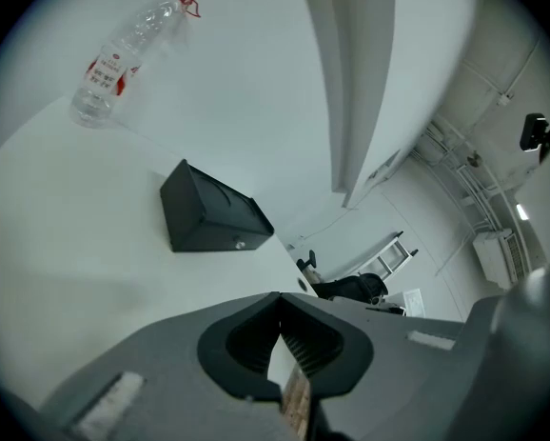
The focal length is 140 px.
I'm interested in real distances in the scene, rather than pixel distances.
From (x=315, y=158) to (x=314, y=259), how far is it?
38.24 inches

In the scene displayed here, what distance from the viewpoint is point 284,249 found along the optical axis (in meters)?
0.637

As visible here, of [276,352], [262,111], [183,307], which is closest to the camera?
[183,307]

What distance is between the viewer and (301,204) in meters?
1.328

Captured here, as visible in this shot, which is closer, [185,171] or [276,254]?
[185,171]

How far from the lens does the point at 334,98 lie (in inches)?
19.01

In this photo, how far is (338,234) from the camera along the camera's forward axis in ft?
6.768

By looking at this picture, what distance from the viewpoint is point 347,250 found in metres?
1.978

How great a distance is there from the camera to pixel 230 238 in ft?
0.815

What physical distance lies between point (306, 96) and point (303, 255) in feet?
6.595

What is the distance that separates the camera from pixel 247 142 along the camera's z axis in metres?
0.474

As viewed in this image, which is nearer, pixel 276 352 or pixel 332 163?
pixel 276 352

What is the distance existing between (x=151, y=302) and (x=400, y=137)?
5.320 ft

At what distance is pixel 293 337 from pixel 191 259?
0.185m

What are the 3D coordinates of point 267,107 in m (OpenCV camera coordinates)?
(-0.023, -0.364, 0.395)

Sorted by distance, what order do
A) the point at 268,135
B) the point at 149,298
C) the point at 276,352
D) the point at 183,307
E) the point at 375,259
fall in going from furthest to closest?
the point at 375,259, the point at 268,135, the point at 276,352, the point at 183,307, the point at 149,298

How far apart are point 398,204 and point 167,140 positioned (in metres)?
2.737

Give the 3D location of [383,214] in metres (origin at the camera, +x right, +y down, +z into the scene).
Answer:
(1.671, -0.097, 1.923)

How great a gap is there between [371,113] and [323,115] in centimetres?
22.7

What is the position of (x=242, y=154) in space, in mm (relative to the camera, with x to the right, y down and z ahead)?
(-123, -247, 508)

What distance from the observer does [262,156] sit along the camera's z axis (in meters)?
0.574

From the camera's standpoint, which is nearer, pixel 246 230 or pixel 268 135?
pixel 246 230

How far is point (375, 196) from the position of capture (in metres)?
2.008
